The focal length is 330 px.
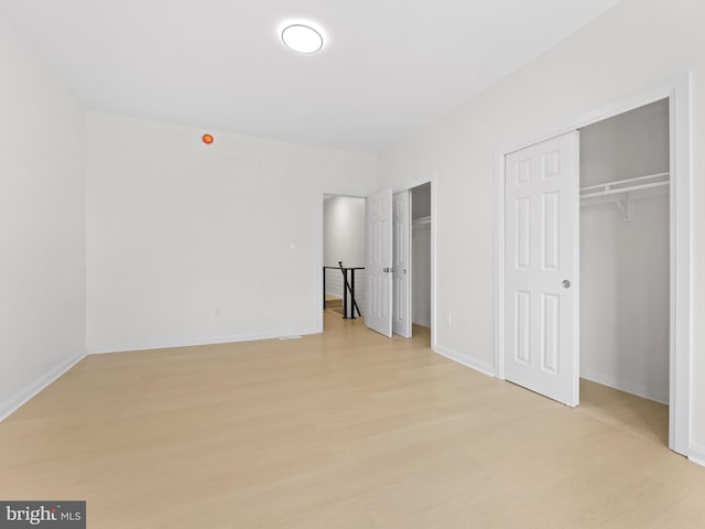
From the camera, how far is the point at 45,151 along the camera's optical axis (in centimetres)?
277

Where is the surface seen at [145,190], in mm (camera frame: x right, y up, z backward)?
(-2422, 872, -3889)

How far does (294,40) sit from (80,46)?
163cm

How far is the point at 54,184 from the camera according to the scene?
291 cm

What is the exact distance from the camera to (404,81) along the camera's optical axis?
2.94 meters

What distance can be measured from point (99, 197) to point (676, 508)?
5.08 metres

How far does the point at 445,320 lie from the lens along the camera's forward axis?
3602 mm

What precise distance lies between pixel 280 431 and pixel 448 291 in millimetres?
2233

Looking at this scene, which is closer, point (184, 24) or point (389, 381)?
point (184, 24)

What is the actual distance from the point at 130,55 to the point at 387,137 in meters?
2.80

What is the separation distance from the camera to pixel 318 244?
15.4 feet

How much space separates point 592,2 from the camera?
6.68 feet

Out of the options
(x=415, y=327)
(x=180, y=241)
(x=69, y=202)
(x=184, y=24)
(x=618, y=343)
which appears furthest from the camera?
(x=415, y=327)

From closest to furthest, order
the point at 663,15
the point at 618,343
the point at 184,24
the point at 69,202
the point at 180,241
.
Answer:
the point at 663,15
the point at 184,24
the point at 618,343
the point at 69,202
the point at 180,241

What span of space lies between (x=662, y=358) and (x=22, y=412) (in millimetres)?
4490

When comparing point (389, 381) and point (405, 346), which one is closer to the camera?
point (389, 381)

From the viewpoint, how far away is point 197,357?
3588 millimetres

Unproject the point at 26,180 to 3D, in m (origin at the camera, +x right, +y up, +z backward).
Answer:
(-2.44, 0.63, -2.48)

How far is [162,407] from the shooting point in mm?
2369

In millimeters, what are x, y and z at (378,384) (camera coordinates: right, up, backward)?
(218, -1008, -2797)

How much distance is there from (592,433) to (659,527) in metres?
0.73

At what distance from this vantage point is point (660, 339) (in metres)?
2.42

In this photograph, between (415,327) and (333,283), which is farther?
(333,283)
